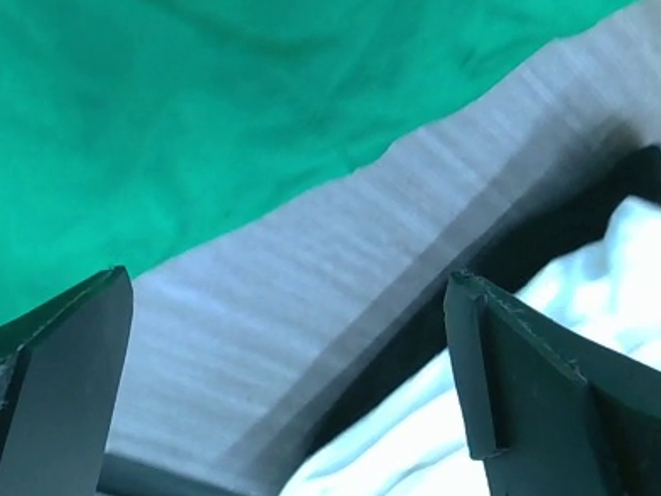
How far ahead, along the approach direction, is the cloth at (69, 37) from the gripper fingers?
Approximately 2.6 in
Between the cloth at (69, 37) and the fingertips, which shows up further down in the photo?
The fingertips
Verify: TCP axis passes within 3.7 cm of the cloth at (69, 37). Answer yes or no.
No
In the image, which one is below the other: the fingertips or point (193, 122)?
The fingertips
